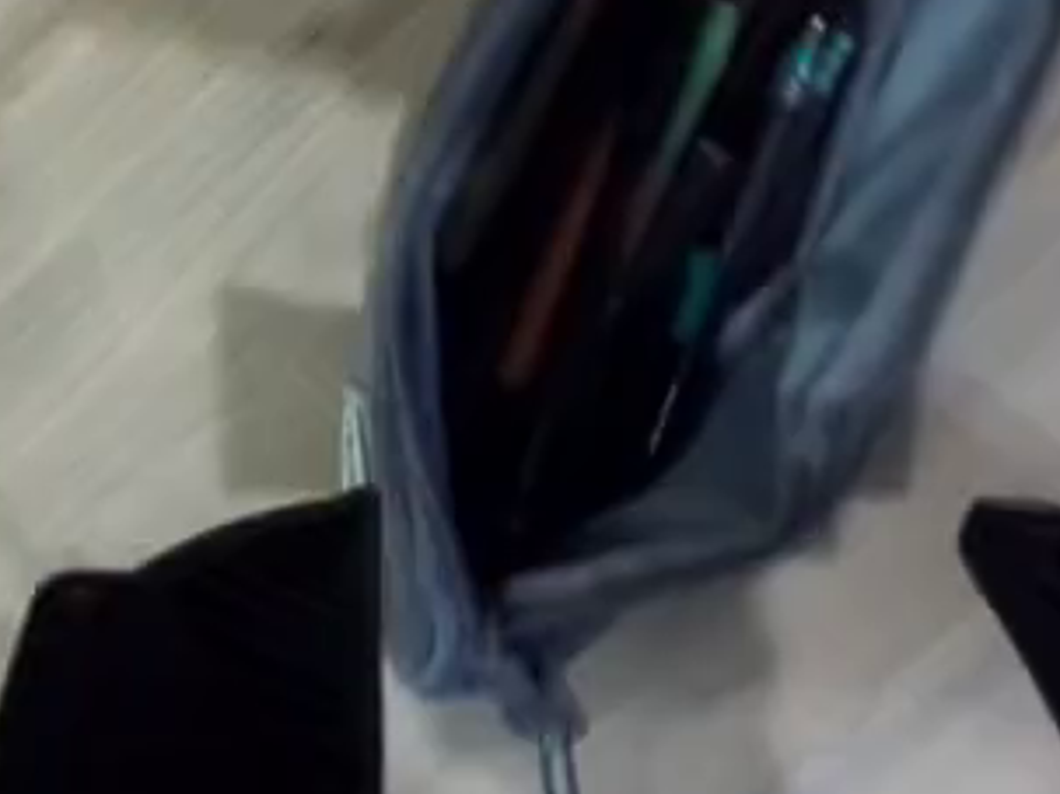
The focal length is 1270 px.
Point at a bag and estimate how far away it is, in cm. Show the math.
Location: (813, 344)
Opposite edges: (394, 188), (891, 414)
Size in pixels = √((891 − 394)² + (414 − 188)²) = 546 px
Physical size ≈ 11.6 cm
Depth = focal length × physical size ÷ size in pixels = 1270 × 11.6 ÷ 546 = 27.0 cm
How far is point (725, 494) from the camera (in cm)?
27.8
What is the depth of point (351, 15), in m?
0.327
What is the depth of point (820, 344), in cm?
27.6
